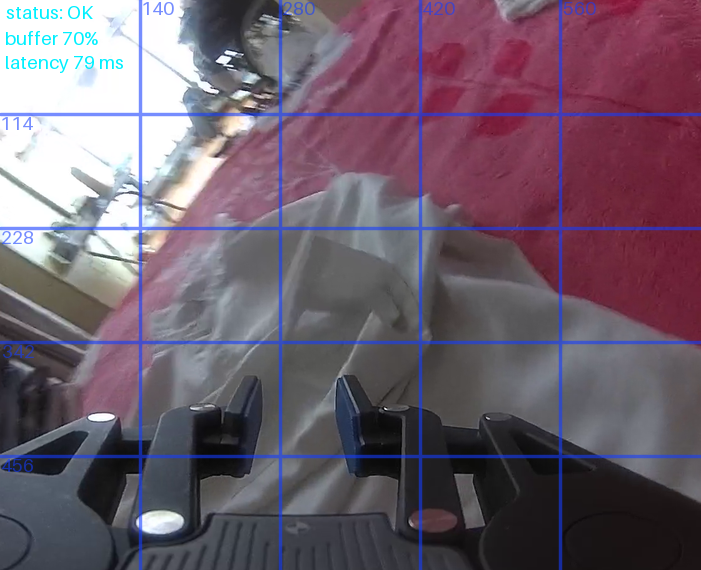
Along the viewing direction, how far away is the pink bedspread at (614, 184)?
It's roughly 21.1 cm from the lens.
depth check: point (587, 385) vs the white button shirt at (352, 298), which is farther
the white button shirt at (352, 298)
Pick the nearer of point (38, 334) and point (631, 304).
It's point (631, 304).
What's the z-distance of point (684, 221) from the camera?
It's roughly 17.3 cm from the lens.
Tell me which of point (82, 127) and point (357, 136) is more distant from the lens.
Looks like point (82, 127).
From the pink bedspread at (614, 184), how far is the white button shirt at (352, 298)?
It comes to 16.2 cm.
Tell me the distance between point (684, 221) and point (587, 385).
Best guess: 9.0 cm.
